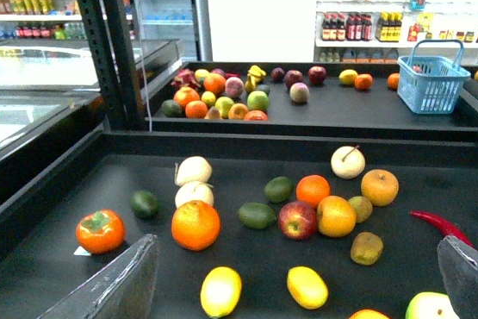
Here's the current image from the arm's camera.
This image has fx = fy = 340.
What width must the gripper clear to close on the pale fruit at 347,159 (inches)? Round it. Maybe 3 inches.
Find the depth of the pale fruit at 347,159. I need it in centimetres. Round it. About 89 centimetres.
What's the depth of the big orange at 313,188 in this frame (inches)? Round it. Around 31 inches.
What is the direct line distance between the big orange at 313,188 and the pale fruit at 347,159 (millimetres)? roughly 170 millimetres
